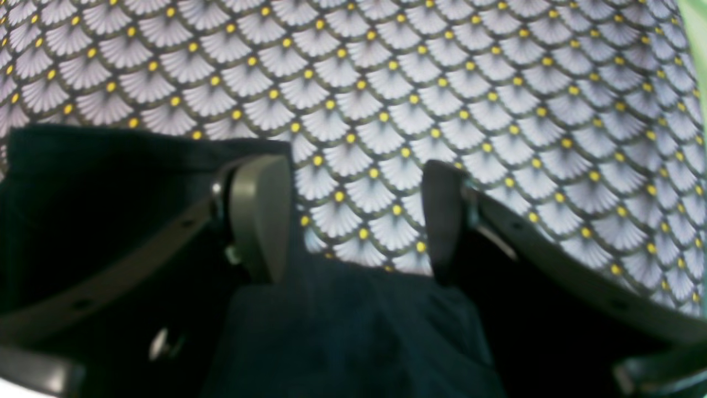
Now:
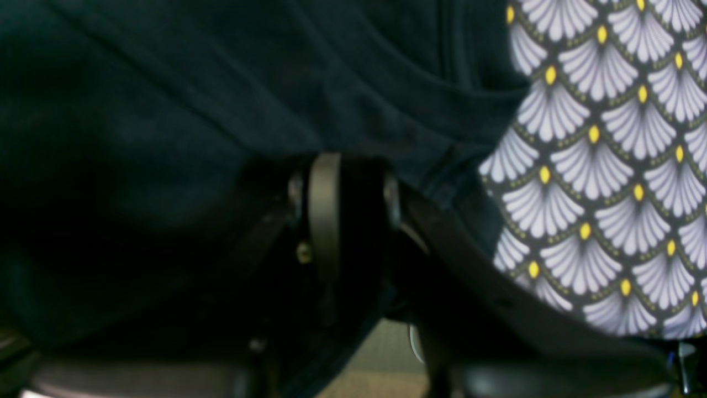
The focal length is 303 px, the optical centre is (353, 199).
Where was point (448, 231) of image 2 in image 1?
on the gripper
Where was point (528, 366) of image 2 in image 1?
on the gripper
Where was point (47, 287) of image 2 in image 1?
out of view
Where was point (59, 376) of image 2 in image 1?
on the gripper
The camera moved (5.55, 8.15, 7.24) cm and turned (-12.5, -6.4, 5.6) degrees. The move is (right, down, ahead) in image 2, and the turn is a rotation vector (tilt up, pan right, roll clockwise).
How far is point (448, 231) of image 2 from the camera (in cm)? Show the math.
In image 1: it moves with the camera, so can't triangulate
Depth by eye ≈ 7.8 cm
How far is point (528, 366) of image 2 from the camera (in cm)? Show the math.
In image 1: it moves with the camera, so can't triangulate
Depth by eye ≈ 3.9 cm
